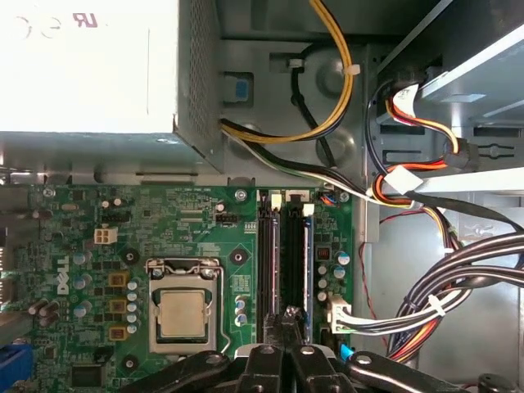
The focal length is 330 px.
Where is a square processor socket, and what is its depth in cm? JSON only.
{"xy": [186, 304], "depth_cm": 22.1}
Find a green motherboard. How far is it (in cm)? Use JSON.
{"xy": [88, 269], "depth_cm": 22.4}
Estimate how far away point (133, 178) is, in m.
0.233
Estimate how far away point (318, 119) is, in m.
0.241
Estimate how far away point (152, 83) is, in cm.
8.5
